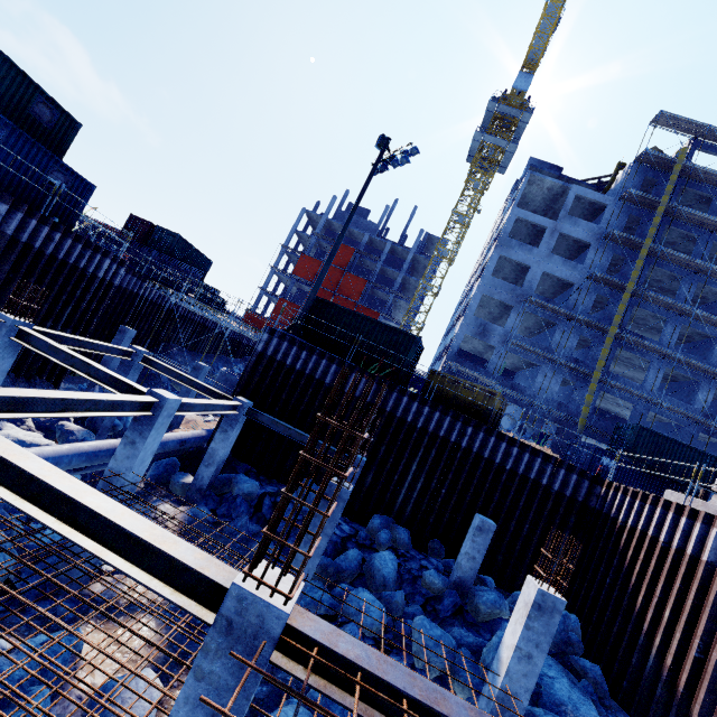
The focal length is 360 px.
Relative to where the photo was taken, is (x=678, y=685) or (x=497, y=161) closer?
(x=678, y=685)

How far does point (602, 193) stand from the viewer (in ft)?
110

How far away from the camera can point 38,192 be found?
1523 cm

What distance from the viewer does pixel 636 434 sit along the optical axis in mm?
24609

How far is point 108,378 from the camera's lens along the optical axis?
369 inches

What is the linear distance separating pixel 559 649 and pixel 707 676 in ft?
11.1

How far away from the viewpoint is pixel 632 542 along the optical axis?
12.0 meters

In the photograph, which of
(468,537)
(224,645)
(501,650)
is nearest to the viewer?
(224,645)

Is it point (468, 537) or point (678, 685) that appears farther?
point (468, 537)

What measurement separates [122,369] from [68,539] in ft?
41.7

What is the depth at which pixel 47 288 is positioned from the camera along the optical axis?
1485cm

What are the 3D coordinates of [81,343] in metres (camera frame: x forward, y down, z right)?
(12.12, -0.51, -9.37)

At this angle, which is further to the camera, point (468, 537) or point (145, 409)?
point (468, 537)

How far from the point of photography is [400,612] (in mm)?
10992

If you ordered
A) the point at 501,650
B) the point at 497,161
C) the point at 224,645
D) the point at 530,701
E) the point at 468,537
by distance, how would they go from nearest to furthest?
1. the point at 224,645
2. the point at 501,650
3. the point at 530,701
4. the point at 468,537
5. the point at 497,161

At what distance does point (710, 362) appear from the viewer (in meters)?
29.5

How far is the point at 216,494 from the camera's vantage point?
46.1 feet

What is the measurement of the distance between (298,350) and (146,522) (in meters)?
12.9

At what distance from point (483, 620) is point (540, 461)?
6399 millimetres

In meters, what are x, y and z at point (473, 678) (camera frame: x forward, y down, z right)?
(9.11, 8.13, 2.92)

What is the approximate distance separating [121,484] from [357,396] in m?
9.31

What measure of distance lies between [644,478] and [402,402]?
20.7 m

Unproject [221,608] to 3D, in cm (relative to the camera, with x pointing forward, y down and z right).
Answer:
(329, 230, -126)
